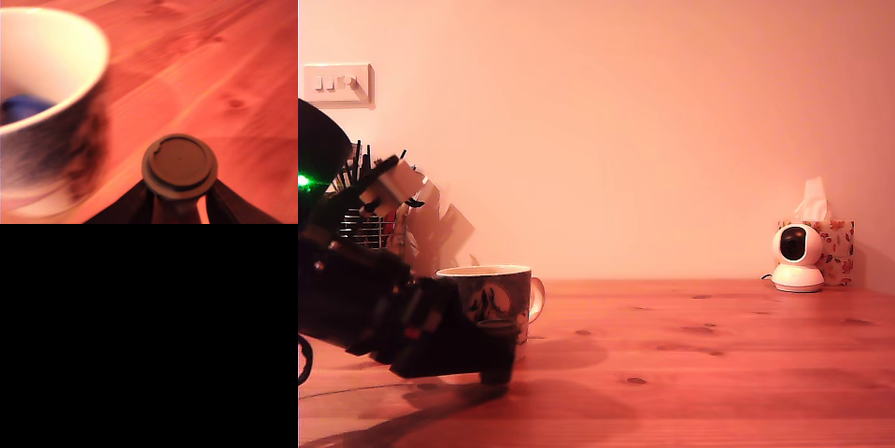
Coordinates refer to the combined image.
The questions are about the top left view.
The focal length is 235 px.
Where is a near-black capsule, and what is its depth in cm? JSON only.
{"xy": [178, 166], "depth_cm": 10.0}
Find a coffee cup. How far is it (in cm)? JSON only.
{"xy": [49, 112], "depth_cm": 7.8}
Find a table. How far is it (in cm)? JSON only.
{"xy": [250, 78], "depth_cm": 23.2}
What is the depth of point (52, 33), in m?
0.124
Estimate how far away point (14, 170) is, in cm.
8.9
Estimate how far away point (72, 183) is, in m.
0.118
